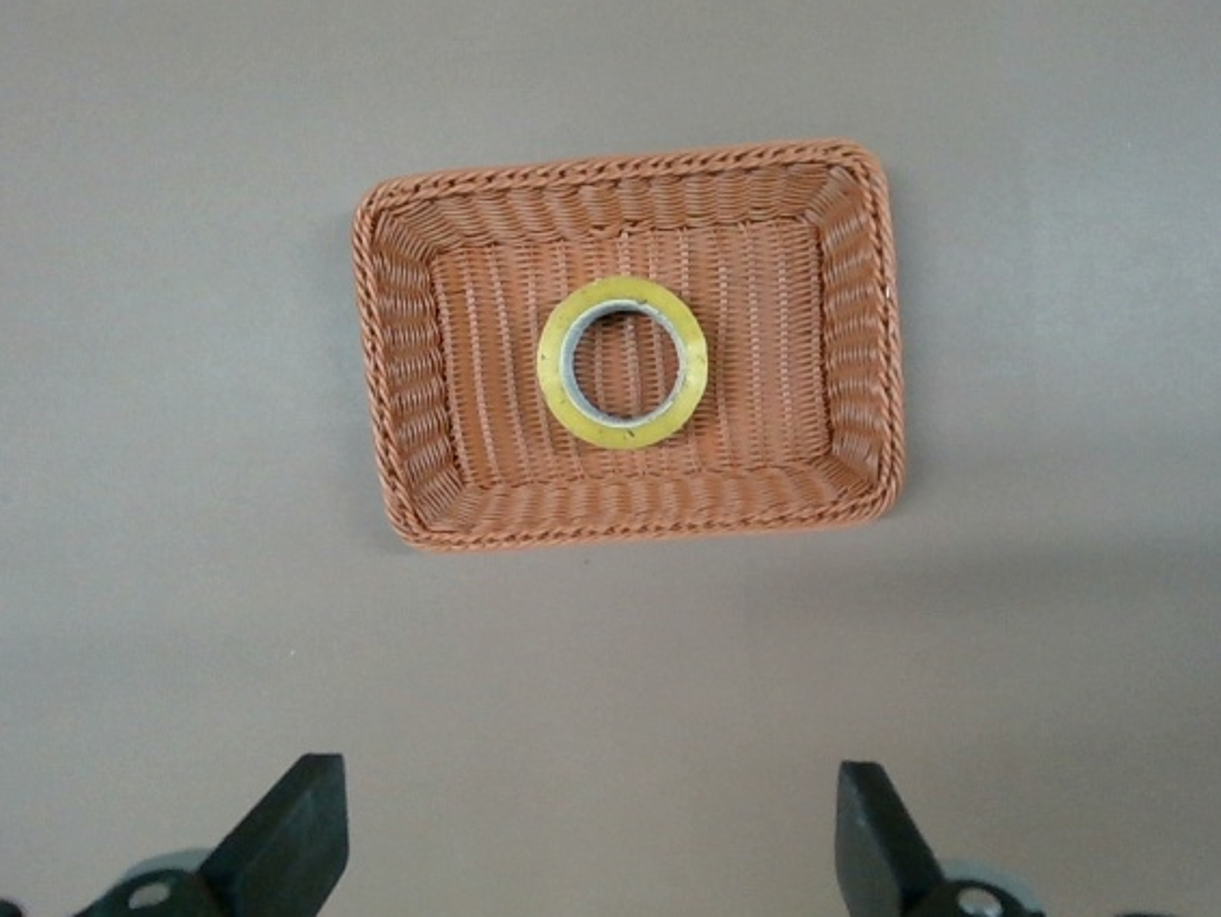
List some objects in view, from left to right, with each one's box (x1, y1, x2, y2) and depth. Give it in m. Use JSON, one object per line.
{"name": "brown wicker basket", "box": [354, 142, 904, 550], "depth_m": 0.584}
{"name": "yellow tape roll", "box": [537, 276, 708, 449], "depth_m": 0.549}

